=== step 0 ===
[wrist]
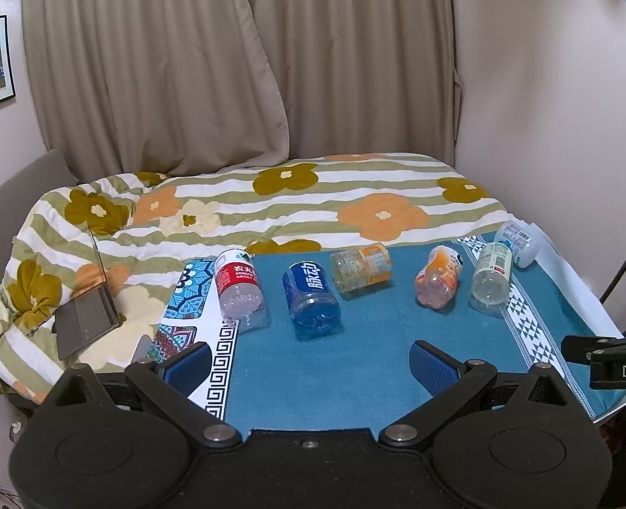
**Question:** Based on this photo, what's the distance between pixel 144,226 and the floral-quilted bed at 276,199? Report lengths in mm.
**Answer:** 526mm.

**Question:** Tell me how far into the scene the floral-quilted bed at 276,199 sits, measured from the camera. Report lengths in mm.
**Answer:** 1115mm.

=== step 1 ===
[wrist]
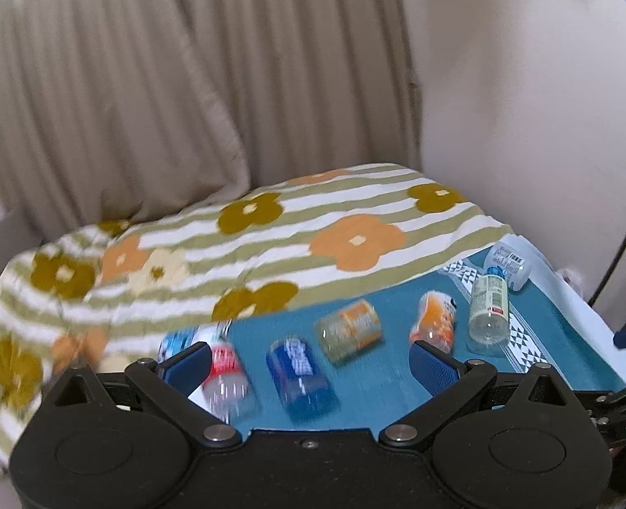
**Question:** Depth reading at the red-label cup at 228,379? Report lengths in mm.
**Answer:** 343mm.

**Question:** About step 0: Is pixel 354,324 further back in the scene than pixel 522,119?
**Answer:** Nope.

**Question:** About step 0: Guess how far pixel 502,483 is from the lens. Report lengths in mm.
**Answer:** 37mm.

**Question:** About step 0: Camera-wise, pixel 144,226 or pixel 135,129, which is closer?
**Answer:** Pixel 144,226.

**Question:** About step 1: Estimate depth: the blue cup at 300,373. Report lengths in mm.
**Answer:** 328mm.

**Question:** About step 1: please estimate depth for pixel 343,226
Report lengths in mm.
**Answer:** 1011mm.

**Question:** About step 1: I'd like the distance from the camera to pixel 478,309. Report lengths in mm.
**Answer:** 369mm.

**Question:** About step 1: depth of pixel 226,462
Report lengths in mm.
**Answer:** 49mm.

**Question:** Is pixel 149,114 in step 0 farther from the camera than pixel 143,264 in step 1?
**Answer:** Yep.

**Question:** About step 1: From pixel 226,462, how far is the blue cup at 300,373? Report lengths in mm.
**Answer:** 294mm.

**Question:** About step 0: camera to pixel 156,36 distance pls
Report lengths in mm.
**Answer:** 1049mm.

